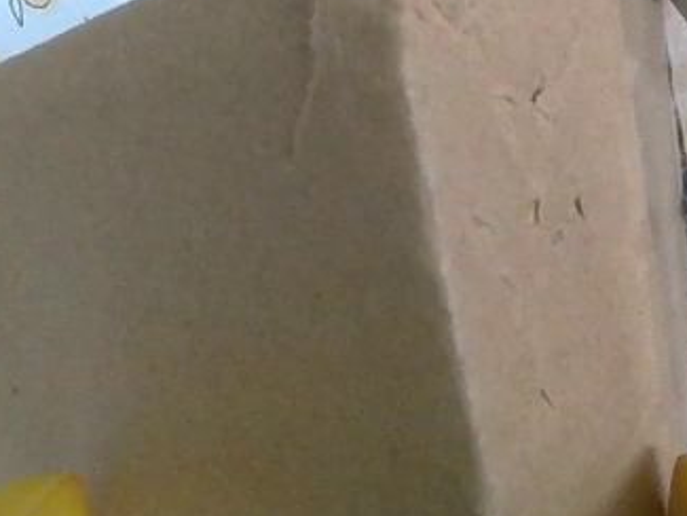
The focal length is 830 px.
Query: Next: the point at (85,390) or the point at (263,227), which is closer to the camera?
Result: the point at (263,227)
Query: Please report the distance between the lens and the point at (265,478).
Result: 0.078 m
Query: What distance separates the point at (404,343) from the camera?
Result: 0.065 m
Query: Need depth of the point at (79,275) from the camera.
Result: 0.088 m
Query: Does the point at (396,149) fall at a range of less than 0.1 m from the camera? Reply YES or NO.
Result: YES
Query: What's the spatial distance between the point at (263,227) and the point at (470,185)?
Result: 0.018 m
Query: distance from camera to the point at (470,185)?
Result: 0.065 m
